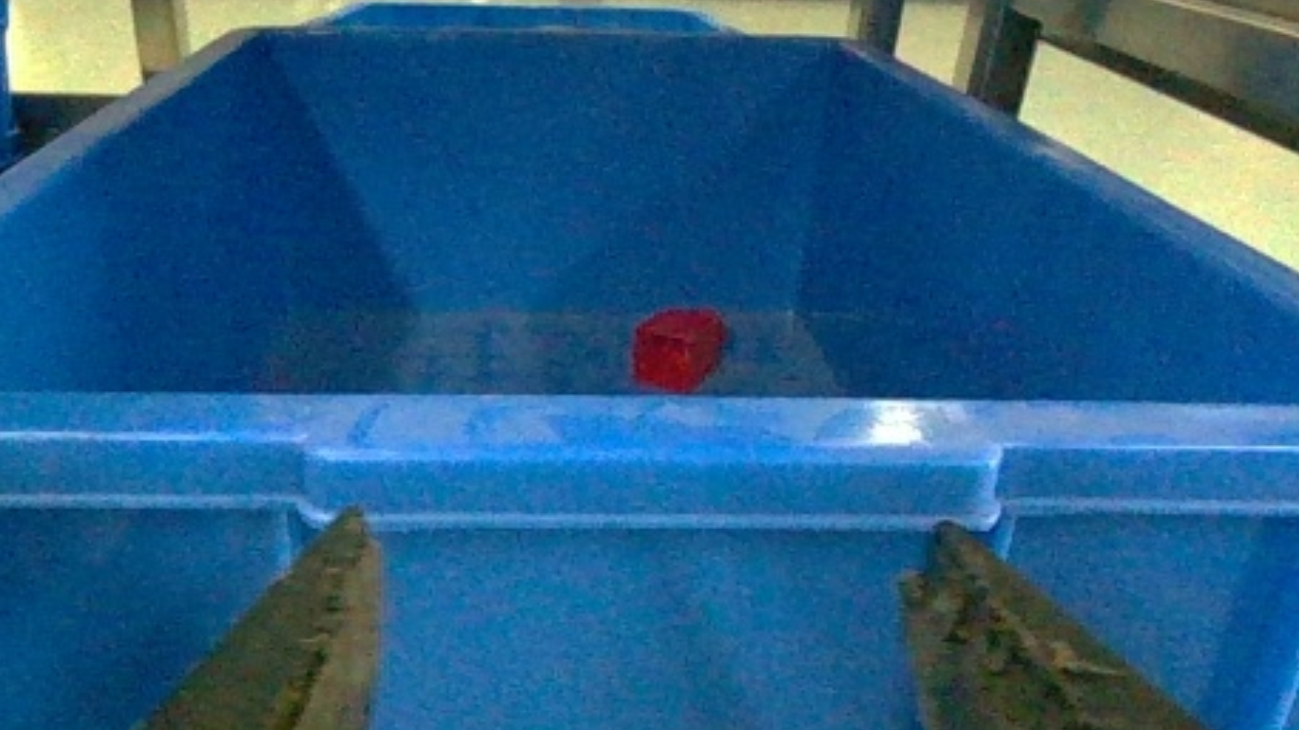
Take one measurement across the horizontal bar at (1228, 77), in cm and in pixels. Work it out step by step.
Real span: about 6.4 cm
Edges: (1213, 113), (1256, 11)
Apparent span = sqrt((1256 - 1213)^2 + (113 - 11)^2) = 111 px
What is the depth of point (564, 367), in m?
0.626
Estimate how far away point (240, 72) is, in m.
0.581
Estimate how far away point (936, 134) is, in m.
0.499
